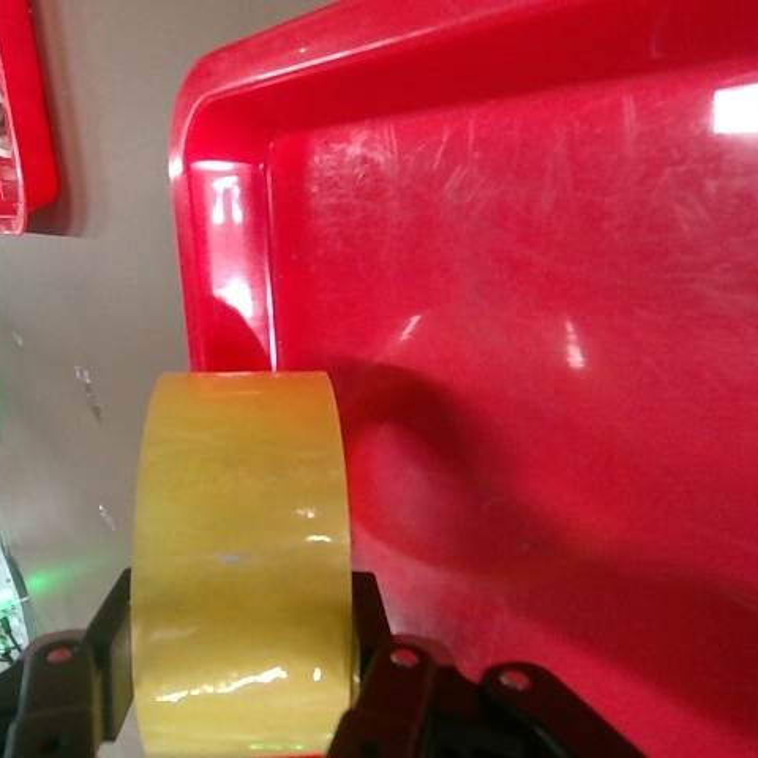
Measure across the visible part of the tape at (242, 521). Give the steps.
True span ≈ 4.5 cm
Edge pixels: (131, 568), (349, 561)
Span in the image = √((349 - 131)² + (568 - 561)²) = 218 px
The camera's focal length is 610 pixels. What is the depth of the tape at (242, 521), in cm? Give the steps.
Depth = focal length · true span / span in the image = 610 · 4.5 / 218 = 12.6 cm
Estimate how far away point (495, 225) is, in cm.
15.8
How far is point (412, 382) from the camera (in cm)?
19.6
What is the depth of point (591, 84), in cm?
12.9
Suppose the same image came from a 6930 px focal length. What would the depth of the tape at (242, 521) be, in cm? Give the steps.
Depth = focal length · true span / span in the image = 6930 · 4.5 / 218 = 143.1 cm
